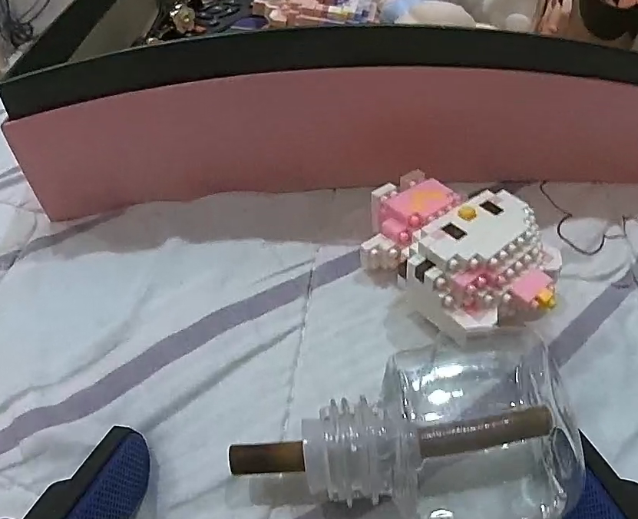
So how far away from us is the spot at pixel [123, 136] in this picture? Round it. That's 5in.
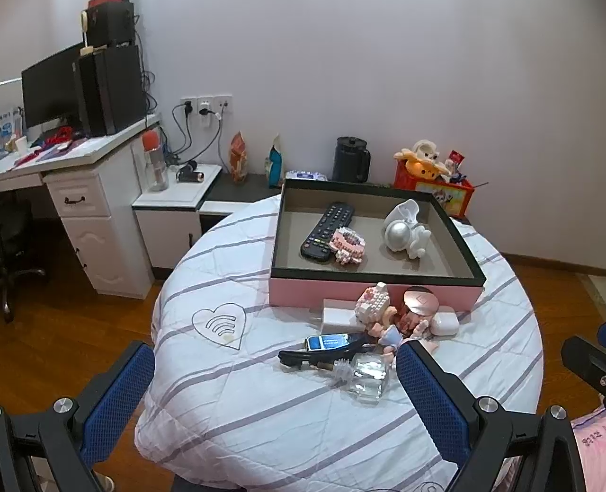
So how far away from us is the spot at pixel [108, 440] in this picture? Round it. That's 2in.
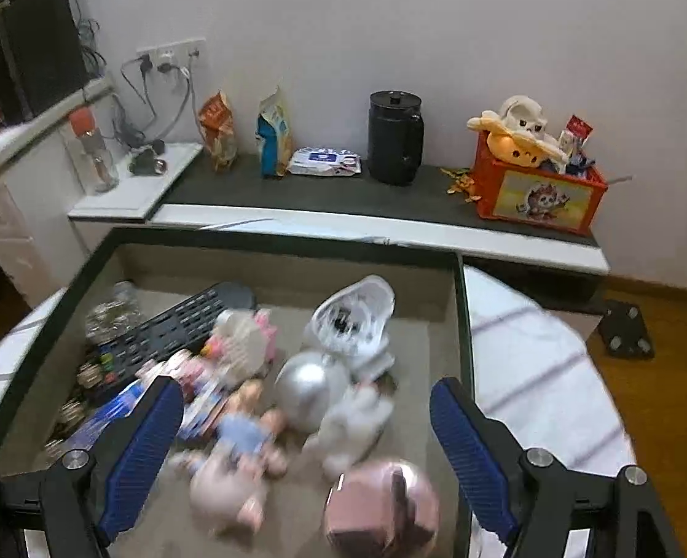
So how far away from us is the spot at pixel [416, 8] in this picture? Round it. That's 30in.
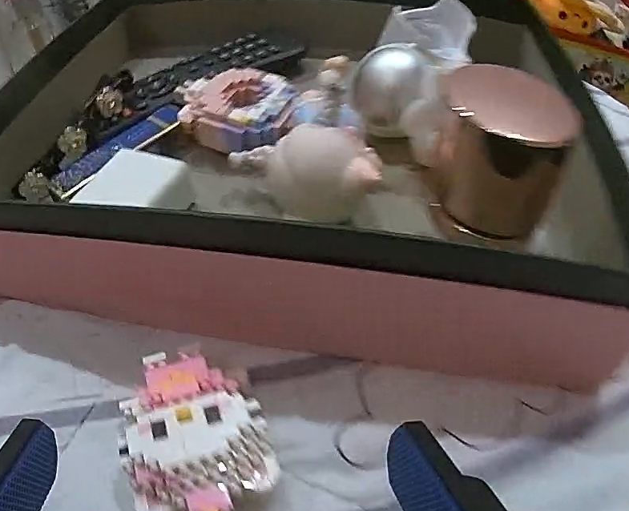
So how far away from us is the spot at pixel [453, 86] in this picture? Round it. That's 6in.
